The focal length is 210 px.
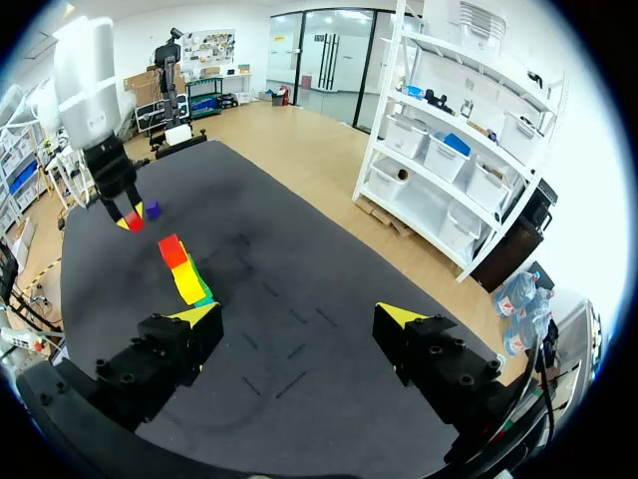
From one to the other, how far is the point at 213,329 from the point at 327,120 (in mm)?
3705

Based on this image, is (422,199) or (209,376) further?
(422,199)

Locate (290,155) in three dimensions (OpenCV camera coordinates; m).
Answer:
(-0.159, -0.841, 2.191)

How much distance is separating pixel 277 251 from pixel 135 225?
11.82 inches

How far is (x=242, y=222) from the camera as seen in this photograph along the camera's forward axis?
44.7 centimetres

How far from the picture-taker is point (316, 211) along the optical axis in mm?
497

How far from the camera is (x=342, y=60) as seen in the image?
2542mm

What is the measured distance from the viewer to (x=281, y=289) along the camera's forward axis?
351mm

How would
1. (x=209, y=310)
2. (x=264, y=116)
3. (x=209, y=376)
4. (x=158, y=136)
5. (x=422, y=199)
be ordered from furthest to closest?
(x=264, y=116) → (x=158, y=136) → (x=422, y=199) → (x=209, y=376) → (x=209, y=310)

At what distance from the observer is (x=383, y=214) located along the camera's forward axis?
158.4 cm

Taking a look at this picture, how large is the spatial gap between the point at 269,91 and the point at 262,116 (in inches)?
50.40

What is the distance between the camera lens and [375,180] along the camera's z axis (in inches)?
60.03

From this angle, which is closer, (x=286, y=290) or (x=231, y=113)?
(x=286, y=290)

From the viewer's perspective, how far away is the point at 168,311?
28.5cm

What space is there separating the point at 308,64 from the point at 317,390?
424.8 cm

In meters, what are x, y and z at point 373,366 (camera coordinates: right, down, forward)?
(0.107, 0.211, 0.270)

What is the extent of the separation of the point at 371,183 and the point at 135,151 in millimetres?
2957

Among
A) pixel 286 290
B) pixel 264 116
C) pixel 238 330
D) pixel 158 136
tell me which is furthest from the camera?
pixel 264 116

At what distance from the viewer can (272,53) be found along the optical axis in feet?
10.377

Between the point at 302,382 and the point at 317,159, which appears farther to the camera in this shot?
the point at 317,159

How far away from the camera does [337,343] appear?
295 millimetres

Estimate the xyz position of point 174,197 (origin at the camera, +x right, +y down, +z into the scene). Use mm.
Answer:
(-347, -94, 480)

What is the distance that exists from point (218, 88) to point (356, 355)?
4126 mm
